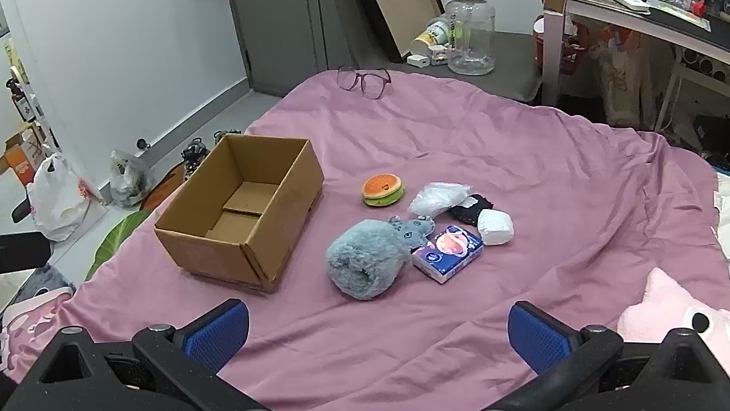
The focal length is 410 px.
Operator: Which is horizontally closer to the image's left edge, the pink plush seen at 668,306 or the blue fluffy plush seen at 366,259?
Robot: the blue fluffy plush
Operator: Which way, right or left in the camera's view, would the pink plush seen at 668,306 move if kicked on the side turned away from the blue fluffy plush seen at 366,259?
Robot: left
